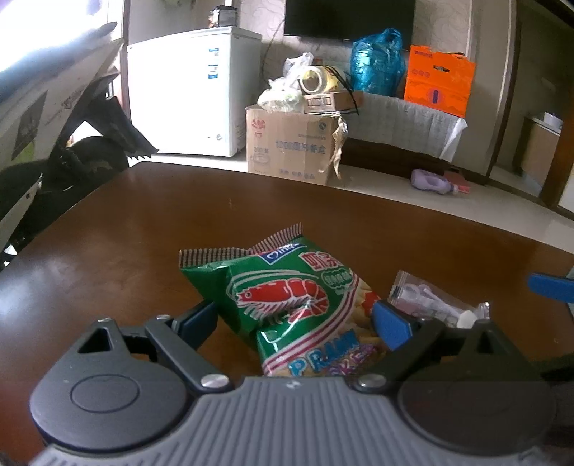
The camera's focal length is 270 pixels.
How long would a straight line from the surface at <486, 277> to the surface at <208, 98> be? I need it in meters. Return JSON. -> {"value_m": 1.643}
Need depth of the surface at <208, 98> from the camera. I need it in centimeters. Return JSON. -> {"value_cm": 140.6}
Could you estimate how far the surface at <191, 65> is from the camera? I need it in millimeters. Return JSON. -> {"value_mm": 1285}
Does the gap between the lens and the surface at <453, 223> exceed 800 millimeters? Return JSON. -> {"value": false}
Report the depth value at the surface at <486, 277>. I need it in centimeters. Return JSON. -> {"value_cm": 24.2}
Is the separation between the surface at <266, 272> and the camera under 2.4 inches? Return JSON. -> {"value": false}
